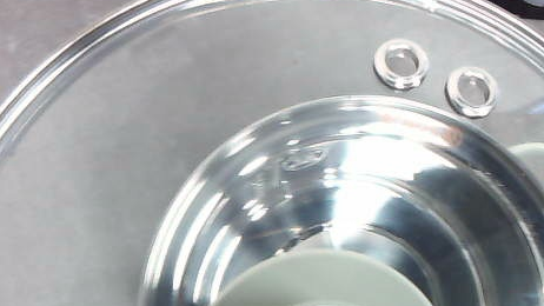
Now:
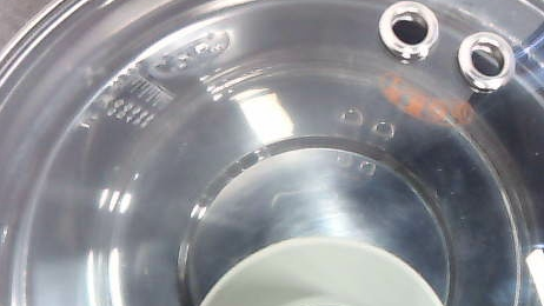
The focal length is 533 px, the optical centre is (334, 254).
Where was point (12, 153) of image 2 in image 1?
[220, 185]
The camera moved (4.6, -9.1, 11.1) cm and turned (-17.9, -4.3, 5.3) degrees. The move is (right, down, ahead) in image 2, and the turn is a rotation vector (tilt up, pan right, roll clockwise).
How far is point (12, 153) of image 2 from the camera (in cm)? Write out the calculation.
Same point in image 1: (220, 185)
Lens distortion: small
Without the rotation = (220, 185) rotated by (17.9, 4.3, -5.3) degrees = (239, 15)
Parallax in x = 239 - 12 = 227 px
Pixels from centre = 239 - 334 = -95 px
Depth = (focal length * move right - pixels from centre * move ahead) / parallax = (533 * 4.6 - (-95) * 11.1) / 227 = (2451.8 - (-1054.5)) / 227 = 3506.3 / 227 = 15.4 cm
